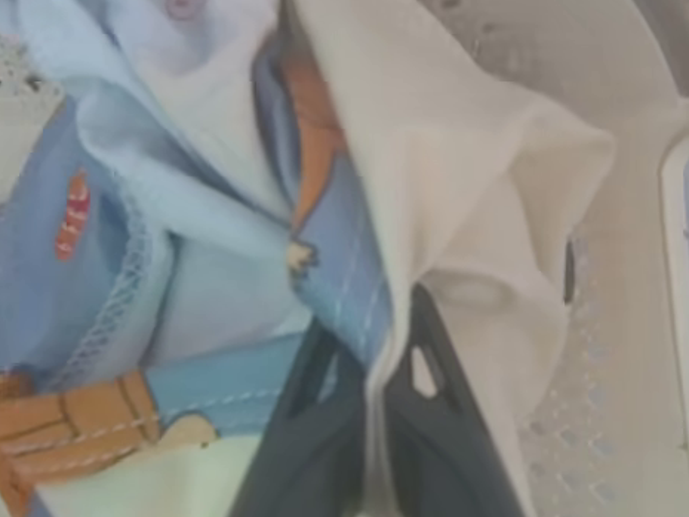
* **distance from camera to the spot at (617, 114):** 6.7 in
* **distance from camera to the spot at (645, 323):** 7.0 in
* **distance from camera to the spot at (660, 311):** 6.9 in
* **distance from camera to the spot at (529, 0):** 6.6 in
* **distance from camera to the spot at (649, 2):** 6.0 in
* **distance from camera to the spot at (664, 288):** 6.8 in
